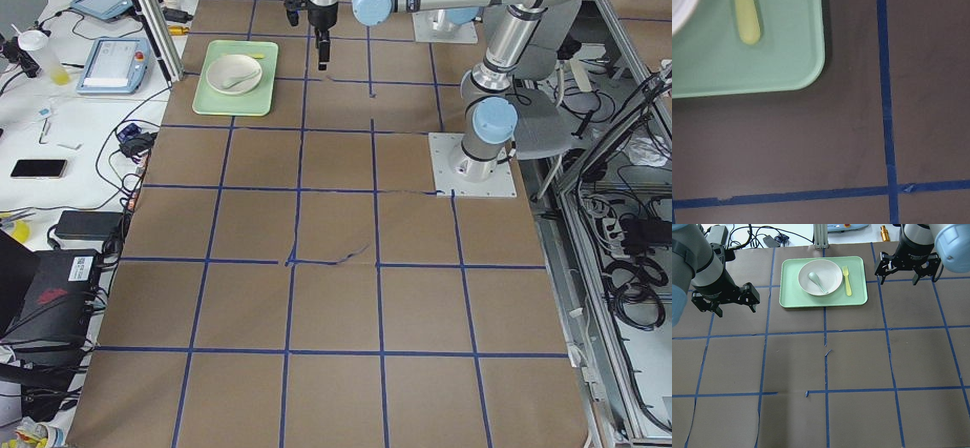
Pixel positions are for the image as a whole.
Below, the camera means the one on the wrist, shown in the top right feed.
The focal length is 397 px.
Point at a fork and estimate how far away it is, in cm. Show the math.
Location: (744, 7)
Endpoints: (734, 5), (755, 2)
Size in pixels = sqrt((755 - 734)^2 + (5 - 2)^2) = 21 px
Real size: about 2.1 cm
Distance from the camera = focal length * real size / size in pixels = 397 * 2.1 / 21 = 39.7 cm
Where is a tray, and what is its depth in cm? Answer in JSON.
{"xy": [747, 75], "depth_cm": 40.9}
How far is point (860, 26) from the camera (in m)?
0.404
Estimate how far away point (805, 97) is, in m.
0.413
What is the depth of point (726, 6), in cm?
40.0
